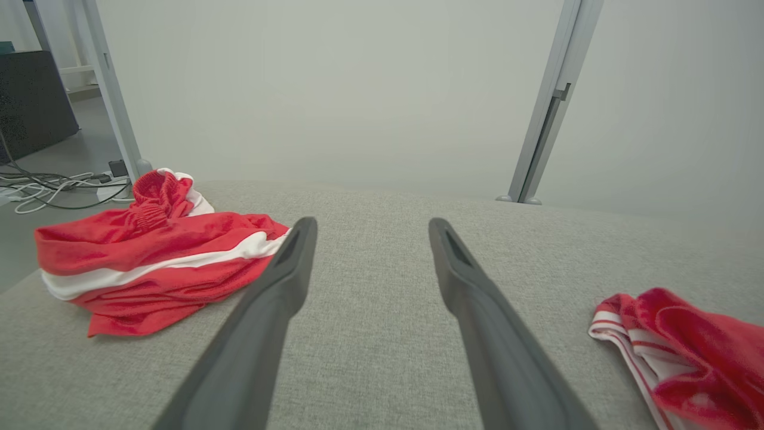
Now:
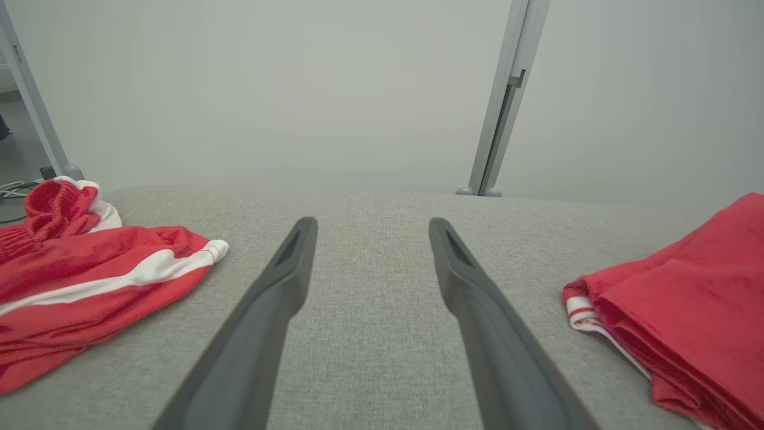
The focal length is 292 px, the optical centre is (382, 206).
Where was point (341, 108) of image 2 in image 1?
[389, 116]
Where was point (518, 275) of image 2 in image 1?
[563, 274]
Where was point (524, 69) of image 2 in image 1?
[569, 83]
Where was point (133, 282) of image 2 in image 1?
[242, 255]
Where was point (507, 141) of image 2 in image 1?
[549, 151]
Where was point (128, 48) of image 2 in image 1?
[203, 58]
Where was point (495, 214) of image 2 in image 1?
[539, 219]
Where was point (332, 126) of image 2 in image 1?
[379, 133]
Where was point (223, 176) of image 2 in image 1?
[277, 175]
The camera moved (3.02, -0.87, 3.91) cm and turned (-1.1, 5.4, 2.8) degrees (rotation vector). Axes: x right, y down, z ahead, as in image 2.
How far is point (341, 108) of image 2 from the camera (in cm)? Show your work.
Same point in image 1: (389, 116)
Lens distortion: small
With the camera's turn undone = (389, 116) rotated by (1.1, -5.4, -2.8) degrees = (357, 110)
Shift in x = 357 - 341 = 16 px
Pixels from centre = 357 - 382 = -25 px
Depth = (focal length * move right - pixels from centre * move ahead) / shift = (292 * 3.02 - (-25) * 3.91) / 16 = (881.84 - (-97.75)) / 16 = 979.59 / 16 = 61.2 cm
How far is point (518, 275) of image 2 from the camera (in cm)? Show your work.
Same point in image 1: (563, 274)
Lens distortion: small
With the camera's turn undone = (563, 274) rotated by (1.1, -5.4, -2.8) degrees = (529, 257)
Shift in y = 257 - 275 = -18 px
Pixels from centre = 257 - 206 = 51 px
Depth = (focal length * move down - pixels from centre * move ahead) / shift = (292 * (-0.87) - 51 * 3.91) / (-18) = (-254.04 - 199.41) / (-18) = -453.45 / (-18) = 25.2 cm
